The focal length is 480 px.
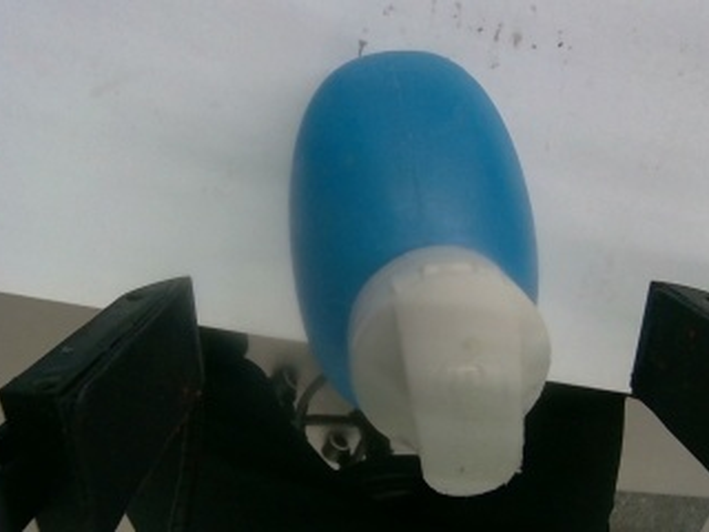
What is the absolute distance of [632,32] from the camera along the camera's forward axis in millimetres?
222

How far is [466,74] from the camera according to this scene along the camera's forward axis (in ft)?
0.717

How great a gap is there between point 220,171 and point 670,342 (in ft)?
0.668

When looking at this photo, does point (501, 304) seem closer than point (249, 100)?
Yes

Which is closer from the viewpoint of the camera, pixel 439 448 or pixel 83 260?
pixel 439 448

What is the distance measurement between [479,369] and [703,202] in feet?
0.862

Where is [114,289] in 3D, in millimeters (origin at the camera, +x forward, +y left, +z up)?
(256, 126, -12)

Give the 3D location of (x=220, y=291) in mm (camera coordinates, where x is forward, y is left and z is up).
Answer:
(259, 71, -14)

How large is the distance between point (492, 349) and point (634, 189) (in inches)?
9.13

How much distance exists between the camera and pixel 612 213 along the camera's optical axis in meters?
0.256

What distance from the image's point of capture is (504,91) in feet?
0.751

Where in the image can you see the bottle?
(408, 209)

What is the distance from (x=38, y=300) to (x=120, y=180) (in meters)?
0.082

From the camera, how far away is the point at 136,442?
74 millimetres

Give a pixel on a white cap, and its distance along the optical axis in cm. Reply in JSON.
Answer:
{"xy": [450, 353], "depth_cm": 6.6}

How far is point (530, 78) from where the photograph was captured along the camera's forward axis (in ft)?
0.745

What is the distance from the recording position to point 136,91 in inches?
8.69

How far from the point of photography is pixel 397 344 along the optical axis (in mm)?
71

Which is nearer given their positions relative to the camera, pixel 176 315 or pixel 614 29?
pixel 176 315
